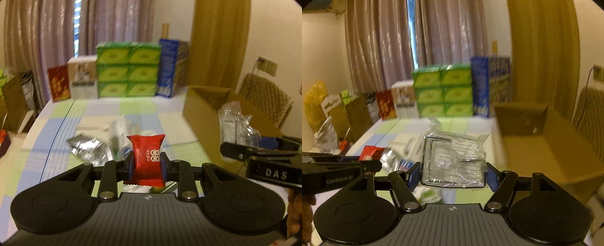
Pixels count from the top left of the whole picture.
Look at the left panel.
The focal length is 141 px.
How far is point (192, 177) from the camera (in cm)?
7.7
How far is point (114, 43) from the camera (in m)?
0.50
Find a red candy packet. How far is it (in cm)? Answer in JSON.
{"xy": [146, 159], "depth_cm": 13.9}
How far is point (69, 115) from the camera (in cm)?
49.0
